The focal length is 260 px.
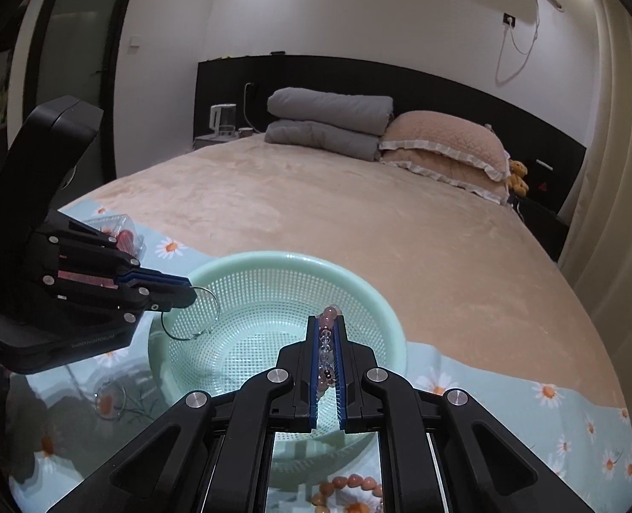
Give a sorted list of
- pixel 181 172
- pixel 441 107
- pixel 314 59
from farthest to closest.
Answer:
1. pixel 314 59
2. pixel 441 107
3. pixel 181 172

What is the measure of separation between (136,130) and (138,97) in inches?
10.27

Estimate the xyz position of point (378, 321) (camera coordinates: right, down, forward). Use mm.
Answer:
(57, 59, 229)

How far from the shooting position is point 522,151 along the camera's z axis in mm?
1152

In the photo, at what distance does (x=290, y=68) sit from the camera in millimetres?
1461

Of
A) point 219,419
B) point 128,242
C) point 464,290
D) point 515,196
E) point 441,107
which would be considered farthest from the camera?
point 441,107

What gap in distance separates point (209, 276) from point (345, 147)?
1121mm

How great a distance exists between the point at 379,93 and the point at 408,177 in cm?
73.6

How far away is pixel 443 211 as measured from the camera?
0.728 metres

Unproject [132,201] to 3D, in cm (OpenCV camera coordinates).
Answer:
(-45.8, -13.9, 52.9)

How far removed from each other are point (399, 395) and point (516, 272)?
1.969 feet

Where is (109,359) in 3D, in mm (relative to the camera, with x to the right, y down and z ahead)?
(-224, 110, 202)

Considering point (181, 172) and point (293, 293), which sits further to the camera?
point (181, 172)

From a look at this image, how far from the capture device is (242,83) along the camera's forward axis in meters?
1.619

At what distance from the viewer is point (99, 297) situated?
101 mm

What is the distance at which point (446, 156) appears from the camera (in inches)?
42.55

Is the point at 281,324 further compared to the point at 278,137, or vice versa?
the point at 278,137

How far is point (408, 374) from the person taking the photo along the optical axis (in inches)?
9.58

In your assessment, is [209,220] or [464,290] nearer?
[464,290]

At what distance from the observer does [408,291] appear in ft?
1.222

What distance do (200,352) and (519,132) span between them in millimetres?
1832

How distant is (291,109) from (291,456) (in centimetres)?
138.2

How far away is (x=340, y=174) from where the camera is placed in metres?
0.867
